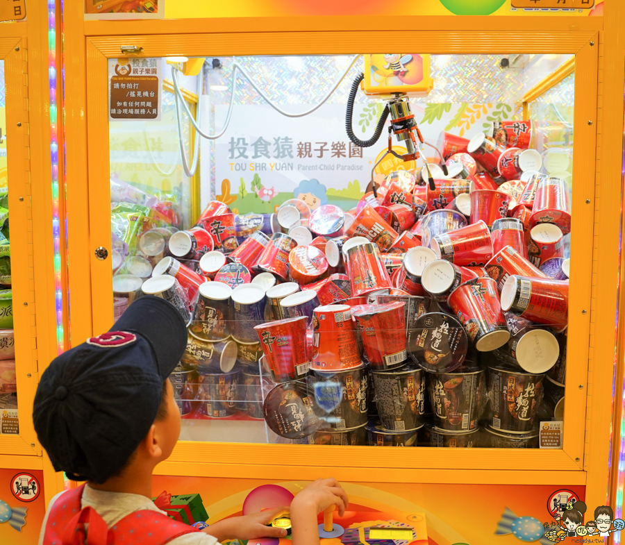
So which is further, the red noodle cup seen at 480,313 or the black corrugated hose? the black corrugated hose
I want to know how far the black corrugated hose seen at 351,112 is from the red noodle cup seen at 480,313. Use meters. around 0.54 meters
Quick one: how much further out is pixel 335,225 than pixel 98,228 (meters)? around 0.28 meters
